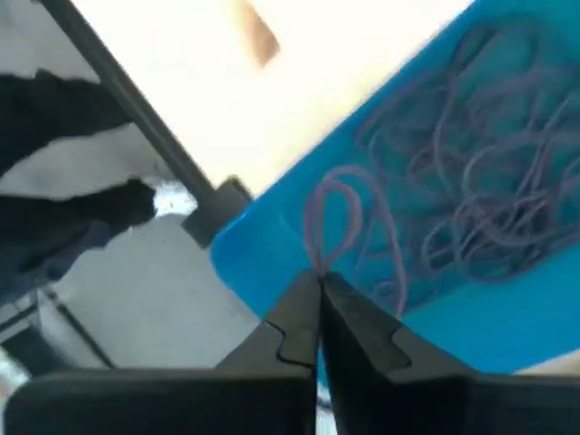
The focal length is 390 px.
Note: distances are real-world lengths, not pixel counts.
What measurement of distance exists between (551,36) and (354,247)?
13.8 centimetres

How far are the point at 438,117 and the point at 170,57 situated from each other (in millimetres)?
155

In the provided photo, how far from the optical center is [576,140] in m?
0.178

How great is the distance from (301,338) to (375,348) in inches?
0.49

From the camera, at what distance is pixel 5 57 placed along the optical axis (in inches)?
51.48

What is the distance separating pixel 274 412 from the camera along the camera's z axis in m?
0.035

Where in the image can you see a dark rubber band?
(334, 224)

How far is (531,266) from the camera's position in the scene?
0.202 m

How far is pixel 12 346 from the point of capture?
171.2cm

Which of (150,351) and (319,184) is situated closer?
(319,184)

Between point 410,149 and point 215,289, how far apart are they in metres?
1.226

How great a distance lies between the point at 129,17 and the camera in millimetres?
229

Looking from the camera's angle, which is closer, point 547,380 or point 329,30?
point 547,380

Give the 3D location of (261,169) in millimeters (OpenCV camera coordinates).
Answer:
(-17, -29, 238)

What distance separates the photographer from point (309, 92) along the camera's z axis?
21.2cm

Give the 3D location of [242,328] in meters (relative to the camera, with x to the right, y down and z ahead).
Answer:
(-0.170, 0.393, 1.384)

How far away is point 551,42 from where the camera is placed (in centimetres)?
16.8

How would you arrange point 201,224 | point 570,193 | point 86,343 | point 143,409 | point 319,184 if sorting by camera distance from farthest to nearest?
point 86,343 → point 201,224 → point 319,184 → point 570,193 → point 143,409
